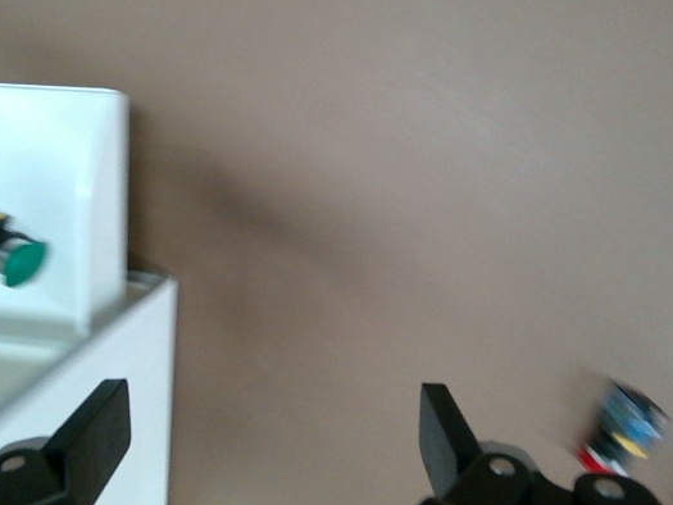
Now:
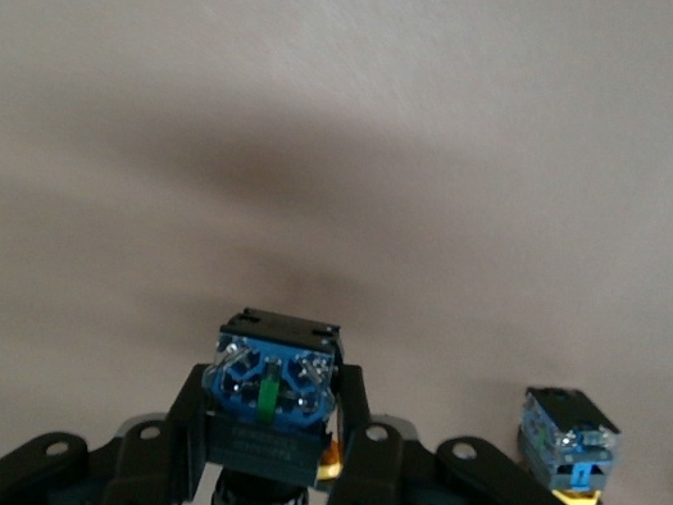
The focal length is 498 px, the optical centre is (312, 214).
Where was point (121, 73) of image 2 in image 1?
[445, 129]
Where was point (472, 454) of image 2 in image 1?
on the gripper
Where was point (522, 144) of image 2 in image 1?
[644, 225]
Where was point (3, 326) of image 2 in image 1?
[321, 245]
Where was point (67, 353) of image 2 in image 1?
[350, 270]
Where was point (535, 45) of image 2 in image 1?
[666, 176]
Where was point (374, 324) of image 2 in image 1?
[531, 302]
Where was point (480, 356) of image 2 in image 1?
[584, 338]
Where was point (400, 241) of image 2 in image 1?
[561, 259]
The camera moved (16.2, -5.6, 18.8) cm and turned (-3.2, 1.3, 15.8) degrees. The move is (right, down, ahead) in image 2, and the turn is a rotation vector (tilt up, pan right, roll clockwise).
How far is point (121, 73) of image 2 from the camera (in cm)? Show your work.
In image 1: (445, 129)
Lens distortion: small
With the camera's turn undone = (445, 129) rotated by (3.2, -1.3, -15.8) degrees = (403, 69)
Shift in x = 403 - 121 = 282 px
Pixels from centre = 403 - 312 = 91 px
Depth = (focal length * move right - pixels from centre * move ahead) / shift = (498 * 16.2 - 91 * 18.8) / 282 = (8067.6 - 1710.8) / 282 = 6356.8 / 282 = 22.5 cm
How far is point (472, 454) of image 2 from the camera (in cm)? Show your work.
In image 1: it moves with the camera, so can't triangulate
Depth by eye: about 10.6 cm
